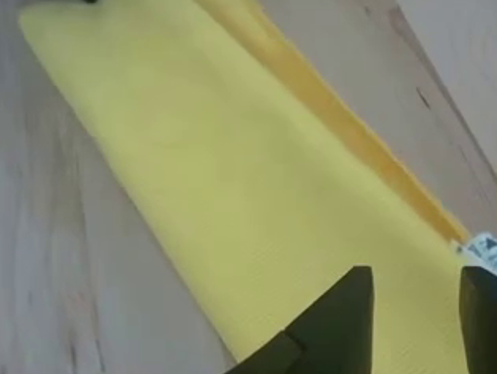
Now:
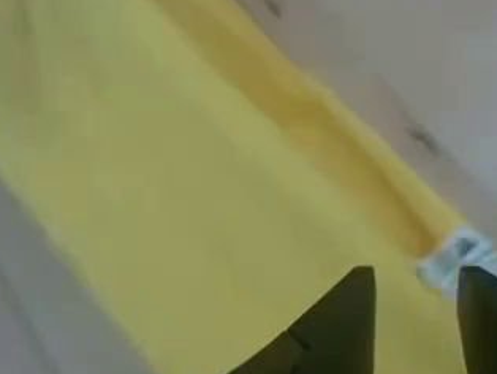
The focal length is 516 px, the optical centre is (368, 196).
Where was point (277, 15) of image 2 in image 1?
out of view
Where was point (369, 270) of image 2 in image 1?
on the gripper
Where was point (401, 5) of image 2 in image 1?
out of view
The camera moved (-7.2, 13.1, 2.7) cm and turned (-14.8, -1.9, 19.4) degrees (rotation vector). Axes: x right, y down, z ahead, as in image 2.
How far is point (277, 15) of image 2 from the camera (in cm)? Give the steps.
In image 1: out of view, so can't triangulate
Depth ≈ 18.4 cm
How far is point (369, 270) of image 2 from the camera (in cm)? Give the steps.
In image 1: it moves with the camera, so can't triangulate
Depth ≈ 10.3 cm
